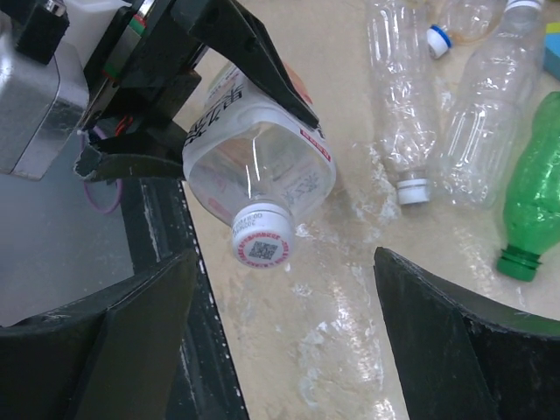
### Shifting the gripper to the camera's right: is that moving closer to the green bottle seen at [531, 209]?
[A] no
[B] yes
B

### If the robot clears objects from right to left in the image, which does it pick first, the green bottle seen at [531, 209] or the white bottle cap seen at [438, 39]?
[A] the green bottle
[B] the white bottle cap
A

### Turning the photo 90 degrees so its left edge becomes the bottom, would the white bottle cap seen at [438, 39] be above or below the gripper?
[A] above
[B] below
A

### If a banner gradually covered the image from the top down, which of the white bottle cap seen at [438, 39] or the green bottle seen at [531, 209] would be hidden first?
[A] the green bottle
[B] the white bottle cap
B

